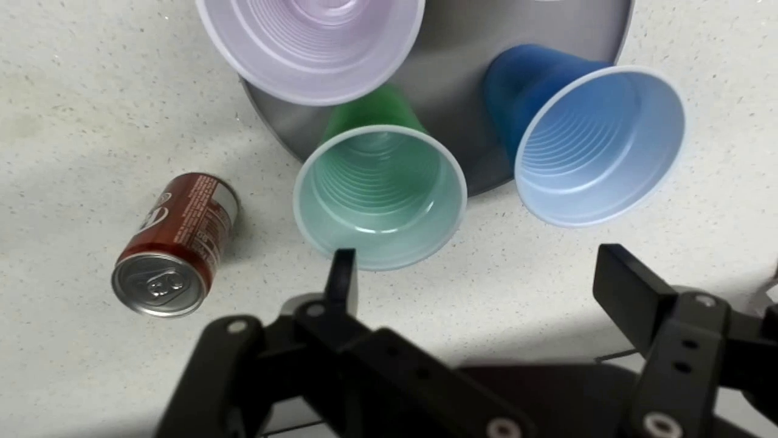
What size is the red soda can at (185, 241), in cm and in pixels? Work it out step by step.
Actual span: about 11.1 cm
Endpoints: (138, 312), (225, 182)
Apparent span = sqrt((225 - 138)^2 + (312 - 182)^2) = 156 px
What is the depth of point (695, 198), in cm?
40.6
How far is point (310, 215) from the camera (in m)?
0.251
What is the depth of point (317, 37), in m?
0.265
